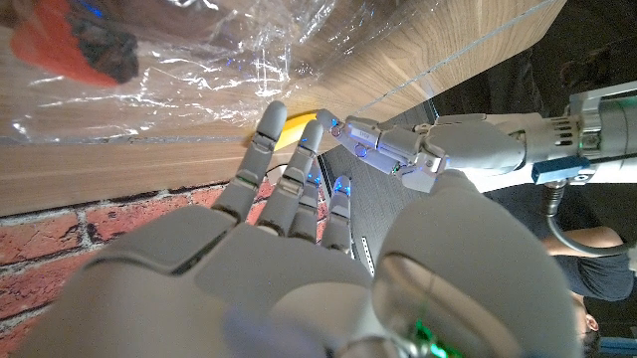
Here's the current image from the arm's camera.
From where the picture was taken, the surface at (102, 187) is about 36.6 centimeters away.
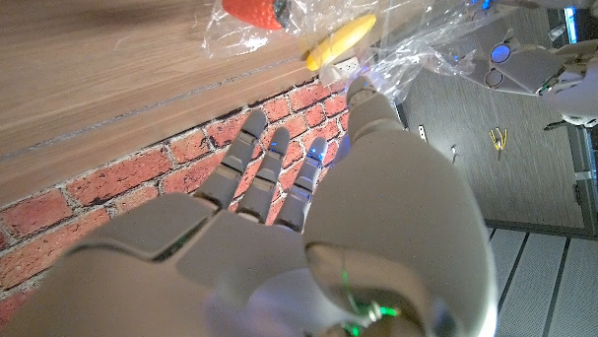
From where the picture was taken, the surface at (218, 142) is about 61.5 centimeters away.
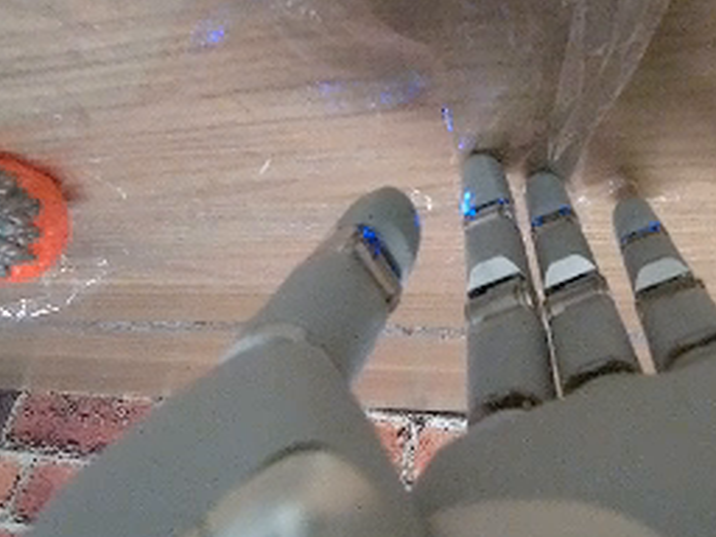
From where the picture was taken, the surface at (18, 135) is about 20.7 centimeters away.
